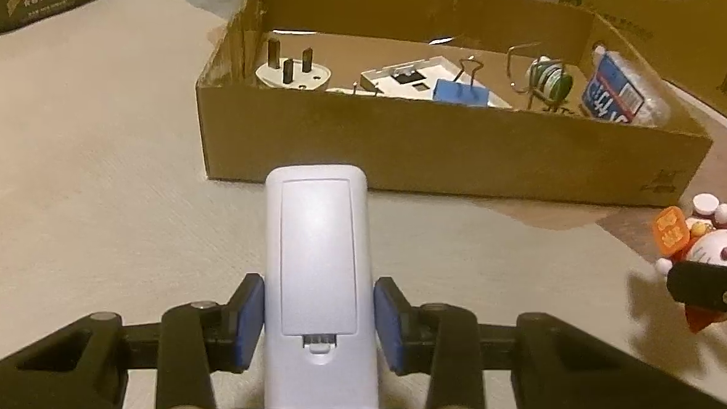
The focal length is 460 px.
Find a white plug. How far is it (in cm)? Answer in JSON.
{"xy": [283, 71], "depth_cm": 30.9}
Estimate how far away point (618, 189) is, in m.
0.259
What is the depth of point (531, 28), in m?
0.403
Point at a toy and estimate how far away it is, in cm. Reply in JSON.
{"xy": [705, 235], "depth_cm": 16.1}
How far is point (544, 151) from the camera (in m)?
0.241
